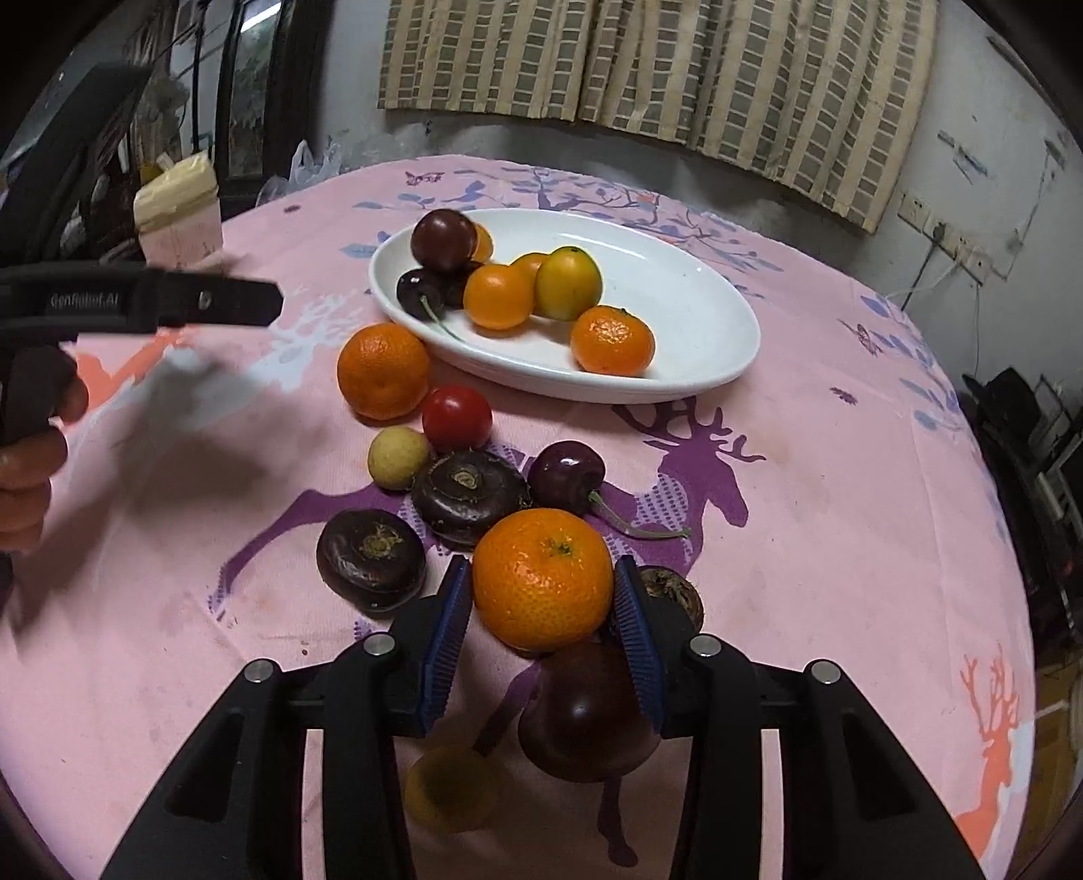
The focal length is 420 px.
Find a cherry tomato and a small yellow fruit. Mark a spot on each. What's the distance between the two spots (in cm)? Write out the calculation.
Cherry tomato: at (457, 417), depth ≈ 16.1 cm
Small yellow fruit: at (398, 457), depth ≈ 15.0 cm
Offset in the image plane ≈ 2.6 cm
Depth offset = 16.1 - 15.0 = 1.1 cm
Total distance = sqrt(offset in the image plane^2 + depth offset^2) = sqrt(2.6^2 + 1.1^2) = 2.8 cm
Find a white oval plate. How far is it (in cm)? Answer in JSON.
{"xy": [704, 317], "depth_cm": 27.2}
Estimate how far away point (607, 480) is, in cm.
17.7
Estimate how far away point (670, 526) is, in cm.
16.9
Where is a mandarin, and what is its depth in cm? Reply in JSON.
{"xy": [541, 578], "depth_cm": 11.0}
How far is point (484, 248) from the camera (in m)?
0.269
